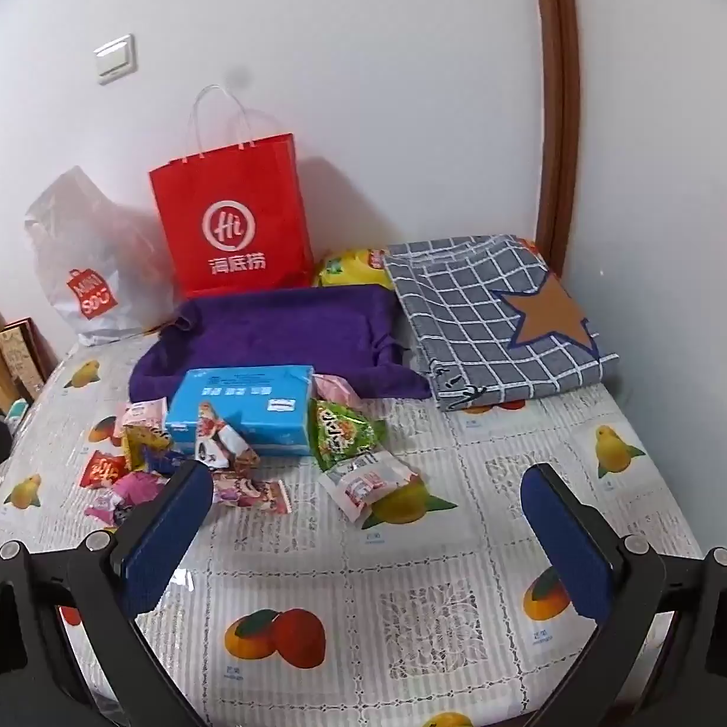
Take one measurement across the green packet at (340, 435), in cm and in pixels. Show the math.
Real size ≈ 7.1 cm
Endpoints: (311, 435), (384, 435)
Size in pixels = 384 − 311 = 73 px
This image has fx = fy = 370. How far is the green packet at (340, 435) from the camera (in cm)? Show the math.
Distance from the camera = focal length × real size / size in pixels = 370 × 7.1 / 73 = 36.0 cm
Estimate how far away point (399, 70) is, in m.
0.473
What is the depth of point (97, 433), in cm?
39.1
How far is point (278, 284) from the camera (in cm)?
57.1
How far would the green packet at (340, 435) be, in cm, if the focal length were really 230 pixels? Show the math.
Distance from the camera = focal length × real size / size in pixels = 230 × 7.1 / 73 = 22.4 cm
